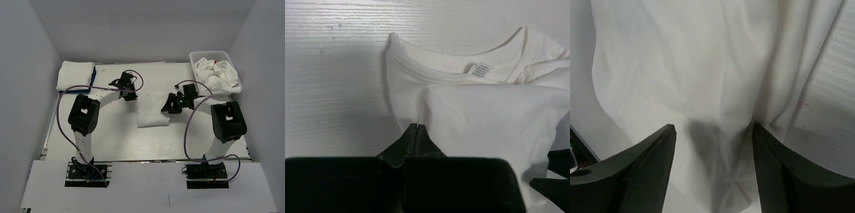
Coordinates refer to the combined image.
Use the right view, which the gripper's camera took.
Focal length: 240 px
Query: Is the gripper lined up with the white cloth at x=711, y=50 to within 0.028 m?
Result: no
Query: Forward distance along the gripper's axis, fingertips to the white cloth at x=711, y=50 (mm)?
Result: 17 mm
